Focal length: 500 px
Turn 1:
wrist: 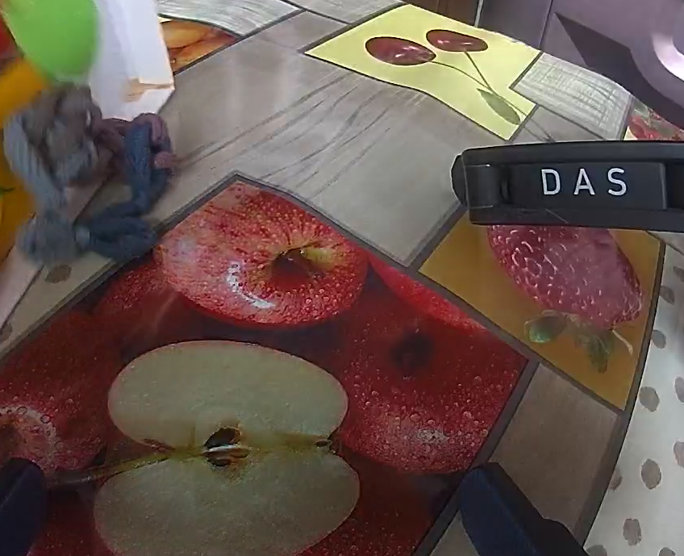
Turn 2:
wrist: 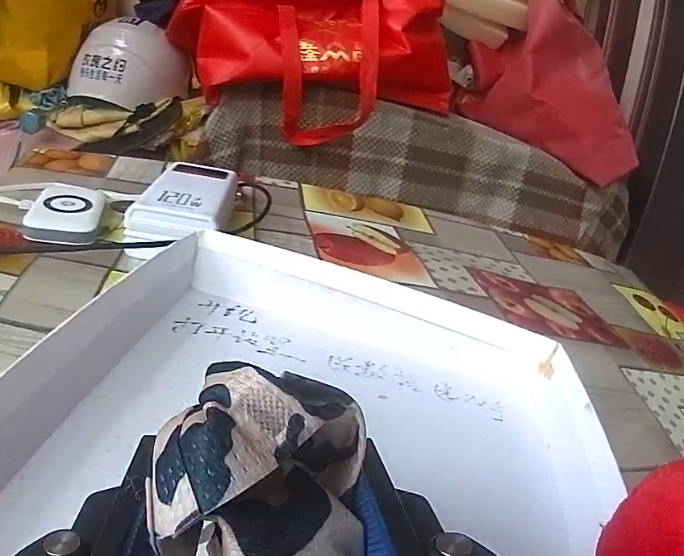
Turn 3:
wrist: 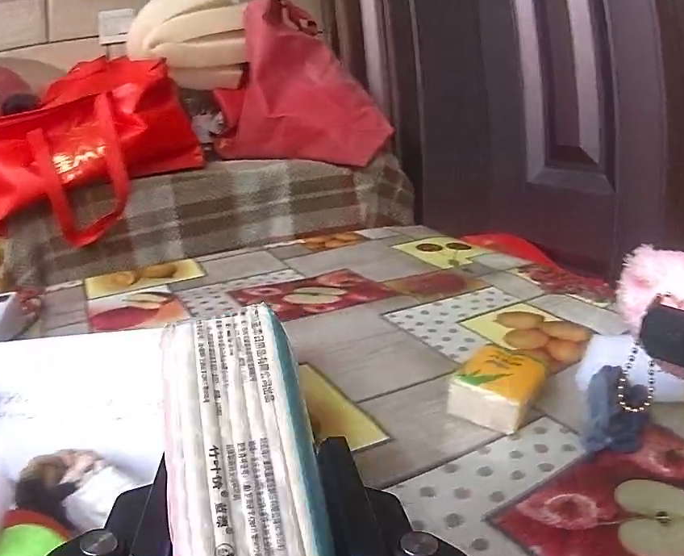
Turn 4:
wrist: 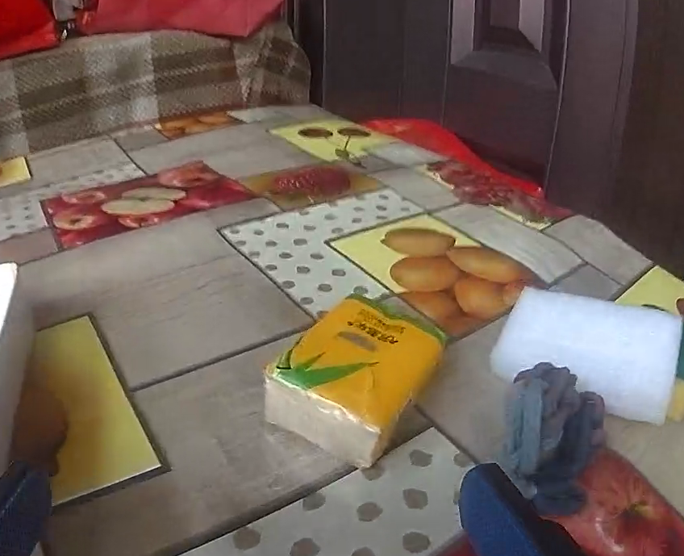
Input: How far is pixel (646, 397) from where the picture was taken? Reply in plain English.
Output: In camera coordinates, pixel (646, 397) has a depth of 0.179 metres.
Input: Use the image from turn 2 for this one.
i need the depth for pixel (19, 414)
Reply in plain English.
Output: The distance from the camera to pixel (19, 414) is 0.149 metres.
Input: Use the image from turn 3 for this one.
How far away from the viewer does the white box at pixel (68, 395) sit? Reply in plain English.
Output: The distance from the camera to the white box at pixel (68, 395) comes out to 0.320 metres.
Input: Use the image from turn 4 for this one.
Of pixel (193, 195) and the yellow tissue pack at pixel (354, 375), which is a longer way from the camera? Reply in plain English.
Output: For pixel (193, 195) versus the yellow tissue pack at pixel (354, 375), the deeper object is pixel (193, 195).
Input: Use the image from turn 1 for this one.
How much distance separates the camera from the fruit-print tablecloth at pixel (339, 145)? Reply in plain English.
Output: The z-distance from the camera to the fruit-print tablecloth at pixel (339, 145) is 0.193 metres.
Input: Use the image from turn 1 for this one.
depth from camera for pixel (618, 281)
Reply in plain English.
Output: The depth at pixel (618, 281) is 0.170 metres.
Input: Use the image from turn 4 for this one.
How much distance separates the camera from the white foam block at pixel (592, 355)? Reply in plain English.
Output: The z-distance from the camera to the white foam block at pixel (592, 355) is 0.199 metres.
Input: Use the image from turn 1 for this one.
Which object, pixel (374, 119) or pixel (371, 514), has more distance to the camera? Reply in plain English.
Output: Between pixel (374, 119) and pixel (371, 514), the object deeper in the scene is pixel (374, 119).
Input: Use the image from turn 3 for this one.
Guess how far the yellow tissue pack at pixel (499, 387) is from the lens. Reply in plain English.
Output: The depth of the yellow tissue pack at pixel (499, 387) is 0.294 metres.
